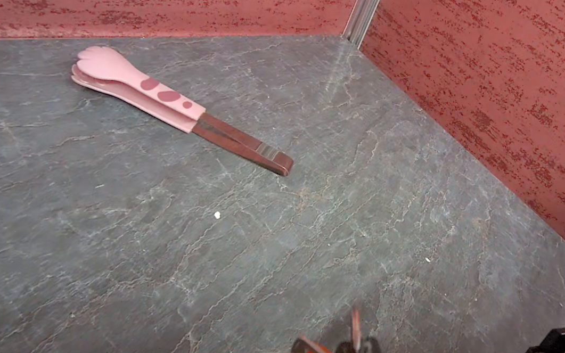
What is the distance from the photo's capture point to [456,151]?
571 mm

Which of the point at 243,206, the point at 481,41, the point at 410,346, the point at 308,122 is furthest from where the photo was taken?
the point at 481,41

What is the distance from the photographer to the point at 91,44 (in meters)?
0.472

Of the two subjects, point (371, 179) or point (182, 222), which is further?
point (371, 179)

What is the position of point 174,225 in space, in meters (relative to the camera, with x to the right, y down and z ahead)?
(-0.089, 0.039, 0.344)

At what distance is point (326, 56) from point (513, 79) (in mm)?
337

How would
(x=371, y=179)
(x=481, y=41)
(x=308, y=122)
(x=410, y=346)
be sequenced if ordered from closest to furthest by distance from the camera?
1. (x=410, y=346)
2. (x=371, y=179)
3. (x=308, y=122)
4. (x=481, y=41)

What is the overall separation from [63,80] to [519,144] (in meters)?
0.661

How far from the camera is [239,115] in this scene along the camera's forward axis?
469 millimetres

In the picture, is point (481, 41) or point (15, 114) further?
point (481, 41)

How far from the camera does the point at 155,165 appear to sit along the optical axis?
0.381 metres

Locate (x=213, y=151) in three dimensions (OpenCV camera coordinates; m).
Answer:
(-0.070, -0.026, 0.415)

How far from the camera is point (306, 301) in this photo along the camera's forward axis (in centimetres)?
32.5

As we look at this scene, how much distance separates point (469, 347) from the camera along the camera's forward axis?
0.333 meters

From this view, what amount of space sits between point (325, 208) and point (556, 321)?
30.7cm

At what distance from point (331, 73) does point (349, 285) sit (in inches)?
14.98

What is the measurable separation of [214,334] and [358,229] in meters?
0.180

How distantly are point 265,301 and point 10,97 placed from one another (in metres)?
0.296

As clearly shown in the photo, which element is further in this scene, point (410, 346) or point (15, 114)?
point (15, 114)

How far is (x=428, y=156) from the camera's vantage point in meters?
0.535

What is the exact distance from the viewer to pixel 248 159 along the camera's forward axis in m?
0.419

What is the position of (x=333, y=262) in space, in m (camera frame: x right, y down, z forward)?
(0.053, 0.079, 0.359)

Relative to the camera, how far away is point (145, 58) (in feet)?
1.593
